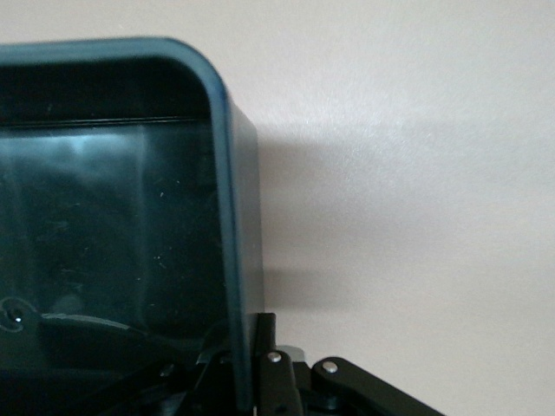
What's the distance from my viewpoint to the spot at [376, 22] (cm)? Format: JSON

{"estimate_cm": 20.3}

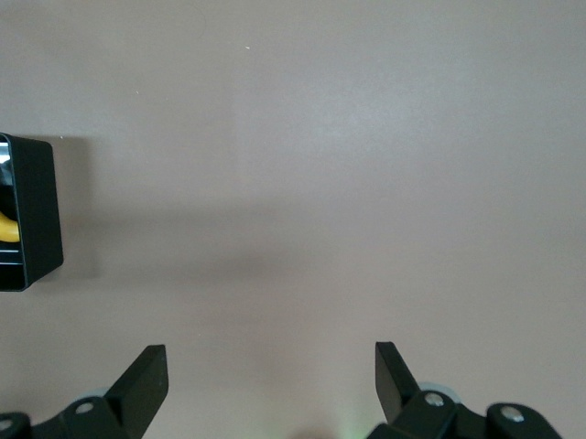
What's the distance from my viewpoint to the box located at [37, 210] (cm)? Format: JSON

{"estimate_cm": 56.3}

